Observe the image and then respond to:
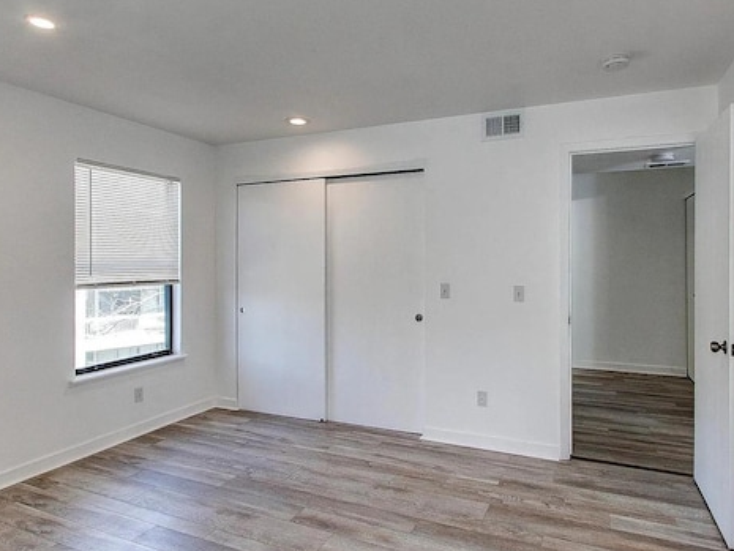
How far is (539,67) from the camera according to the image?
2.61 metres

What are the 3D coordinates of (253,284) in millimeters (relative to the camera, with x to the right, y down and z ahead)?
(-1040, 82, 4553)

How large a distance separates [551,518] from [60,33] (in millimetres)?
3479

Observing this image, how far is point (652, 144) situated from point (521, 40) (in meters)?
1.34

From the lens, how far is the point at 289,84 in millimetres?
2974

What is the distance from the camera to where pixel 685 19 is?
2034 millimetres

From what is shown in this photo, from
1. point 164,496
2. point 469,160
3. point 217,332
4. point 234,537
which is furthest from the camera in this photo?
point 217,332

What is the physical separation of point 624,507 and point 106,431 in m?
3.58

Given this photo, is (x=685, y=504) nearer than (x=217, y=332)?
Yes

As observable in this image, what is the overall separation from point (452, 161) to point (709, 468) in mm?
2533

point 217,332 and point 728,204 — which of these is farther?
point 217,332

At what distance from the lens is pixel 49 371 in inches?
135

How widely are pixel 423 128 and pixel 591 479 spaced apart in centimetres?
275

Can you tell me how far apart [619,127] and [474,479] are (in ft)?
8.24

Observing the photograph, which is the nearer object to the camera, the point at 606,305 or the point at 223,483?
the point at 223,483

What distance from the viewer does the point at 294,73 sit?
2796 mm

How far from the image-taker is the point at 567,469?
3.10 m

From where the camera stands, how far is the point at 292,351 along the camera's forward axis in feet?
14.4

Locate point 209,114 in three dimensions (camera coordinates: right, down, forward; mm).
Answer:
(-1162, -1205, 3644)

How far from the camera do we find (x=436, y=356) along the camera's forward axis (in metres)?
3.70

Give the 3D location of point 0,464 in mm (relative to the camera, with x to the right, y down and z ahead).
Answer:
(-2224, 1155, 3153)

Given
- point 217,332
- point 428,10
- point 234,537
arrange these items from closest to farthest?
point 428,10 < point 234,537 < point 217,332

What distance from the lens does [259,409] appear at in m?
4.55
